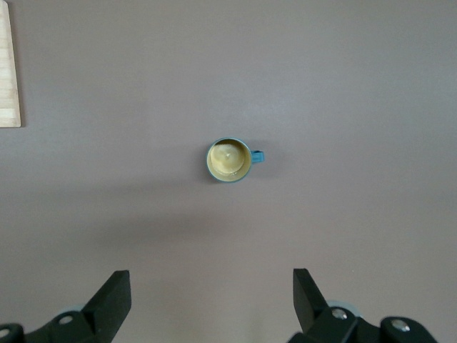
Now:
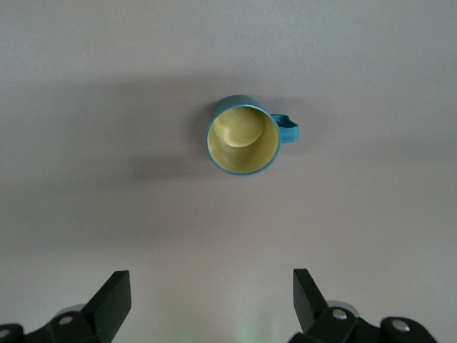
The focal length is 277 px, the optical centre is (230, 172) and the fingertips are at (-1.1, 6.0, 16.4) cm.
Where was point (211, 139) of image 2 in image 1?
[208, 163]
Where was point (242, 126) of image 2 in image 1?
[230, 159]
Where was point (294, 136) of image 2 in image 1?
[261, 158]
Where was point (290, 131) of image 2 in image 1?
[258, 154]
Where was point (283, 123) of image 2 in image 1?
[254, 152]
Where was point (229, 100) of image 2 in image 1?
[220, 140]
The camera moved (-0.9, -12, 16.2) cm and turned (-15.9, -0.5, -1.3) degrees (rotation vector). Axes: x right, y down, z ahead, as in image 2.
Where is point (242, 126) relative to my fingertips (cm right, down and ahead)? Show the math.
In image 1: (230, 159)
Lens distortion: small
Without the rotation = (230, 159) rotated by (15.9, 0.5, 1.3) degrees = (234, 79)
Shift in y = 79 - 126 = -47 px
Pixels from centre = 79 - 172 = -93 px
Depth = (focal length * move down - pixels from centre * move ahead) / shift = (277 * (-12) - (-93) * 16.2) / (-47) = (-3324 - (-1506.6)) / (-47) = -1817.4 / (-47) = 38.7 cm
Right of the camera = (x - centre x) * depth / focal length = (242 - 230) * 38.7 / 277 = 1.7 cm
Down from the camera = (y - centre y) * depth / focal length = (126 - 172) * 38.7 / 277 = -6.4 cm
From the fingertips = (right, down, depth) - fingertips = (1.7, -6.4, 38.7) - (-1.1, 6.0, 16.4) = (2.8, -12.4, 22.3) cm
Between the fingers? no
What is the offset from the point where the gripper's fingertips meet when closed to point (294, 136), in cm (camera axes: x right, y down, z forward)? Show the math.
In image 1: (261, 158)
Lens distortion: small
Without the rotation = (261, 158) rotated by (15.9, 0.5, 1.3) degrees = (266, 78)
Shift in y = 78 - 136 = -58 px
Pixels from centre = 78 - 172 = -94 px
Depth = (focal length * move down - pixels from centre * move ahead) / shift = (277 * (-12) - (-94) * 16.2) / (-58) = (-3324 - (-1522.8)) / (-58) = -1801.2 / (-58) = 31.1 cm
Right of the camera = (x - centre x) * depth / focal length = (294 - 230) * 31.1 / 277 = 7.2 cm
Down from the camera = (y - centre y) * depth / focal length = (136 - 172) * 31.1 / 277 = -4.0 cm
From the fingertips = (right, down, depth) - fingertips = (7.2, -4.0, 31.1) - (-1.1, 6.0, 16.4) = (8.3, -10.0, 14.7) cm
Between the fingers? no
